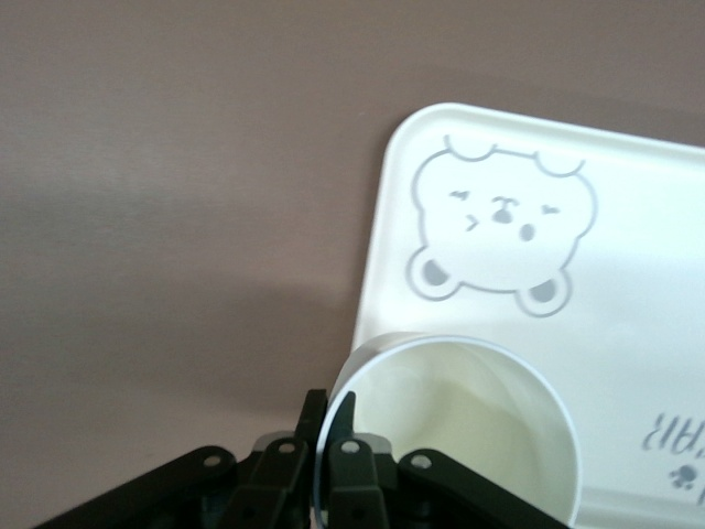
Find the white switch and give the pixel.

This photo doesn't show any white switch.

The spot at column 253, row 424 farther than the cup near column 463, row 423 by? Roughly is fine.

My estimate is 5 cm.

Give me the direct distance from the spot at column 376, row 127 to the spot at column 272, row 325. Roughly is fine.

It's about 12 cm.

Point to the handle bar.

I can't spot any handle bar.

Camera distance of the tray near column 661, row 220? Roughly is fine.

I'd say 24 cm.

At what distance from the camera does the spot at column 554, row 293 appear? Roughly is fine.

It's 24 cm away.

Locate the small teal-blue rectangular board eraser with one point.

This photo doesn't show any small teal-blue rectangular board eraser.

